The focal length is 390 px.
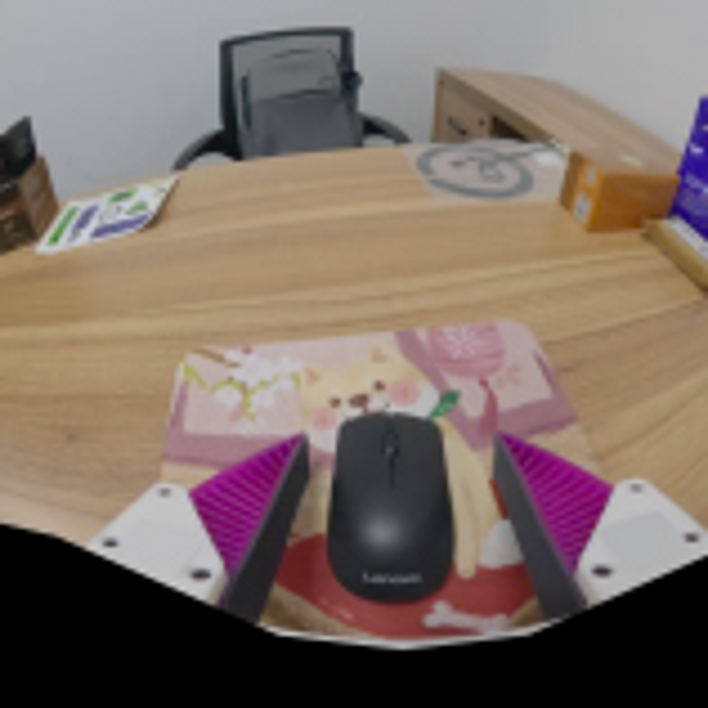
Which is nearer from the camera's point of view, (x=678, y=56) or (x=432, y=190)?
(x=432, y=190)

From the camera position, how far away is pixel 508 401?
0.234 m

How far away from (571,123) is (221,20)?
1.319m

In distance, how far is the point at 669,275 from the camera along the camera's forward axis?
31.6 cm

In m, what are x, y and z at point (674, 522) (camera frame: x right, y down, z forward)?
(0.080, 0.050, 0.069)

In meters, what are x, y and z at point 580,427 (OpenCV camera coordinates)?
(0.140, 0.052, 0.217)

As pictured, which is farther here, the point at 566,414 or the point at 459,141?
the point at 459,141

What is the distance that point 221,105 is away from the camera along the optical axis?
94.6 centimetres

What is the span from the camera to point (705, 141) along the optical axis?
284 millimetres

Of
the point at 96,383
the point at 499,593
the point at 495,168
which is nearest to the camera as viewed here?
the point at 499,593

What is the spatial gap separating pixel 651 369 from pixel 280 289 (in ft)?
1.007

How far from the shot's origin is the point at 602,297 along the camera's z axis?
29.7 cm

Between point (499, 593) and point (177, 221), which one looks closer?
point (499, 593)

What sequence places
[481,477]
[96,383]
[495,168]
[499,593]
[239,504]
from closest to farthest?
[239,504], [499,593], [481,477], [96,383], [495,168]

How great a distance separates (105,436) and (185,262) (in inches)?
7.28

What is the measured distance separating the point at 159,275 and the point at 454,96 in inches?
41.54

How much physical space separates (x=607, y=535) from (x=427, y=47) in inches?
66.71

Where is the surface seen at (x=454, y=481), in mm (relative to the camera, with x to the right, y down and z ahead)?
(53, 71, 203)

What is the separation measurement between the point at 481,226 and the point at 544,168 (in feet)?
0.728

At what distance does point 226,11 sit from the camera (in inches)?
38.93

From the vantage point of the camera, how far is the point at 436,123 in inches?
44.75

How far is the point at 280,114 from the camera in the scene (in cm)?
89.2

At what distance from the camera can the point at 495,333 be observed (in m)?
0.270
